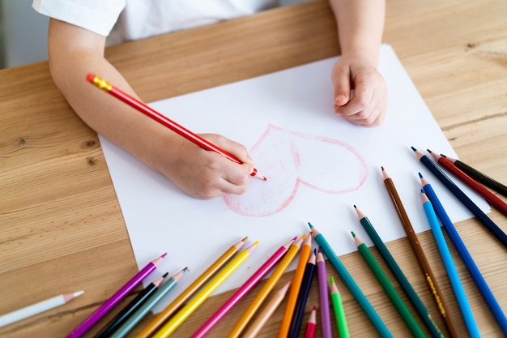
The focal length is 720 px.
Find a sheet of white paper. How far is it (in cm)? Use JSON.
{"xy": [291, 169], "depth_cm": 67.6}
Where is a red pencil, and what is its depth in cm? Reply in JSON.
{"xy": [164, 120], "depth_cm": 58.7}
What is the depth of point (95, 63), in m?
0.711
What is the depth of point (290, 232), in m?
0.636
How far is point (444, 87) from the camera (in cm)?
72.8
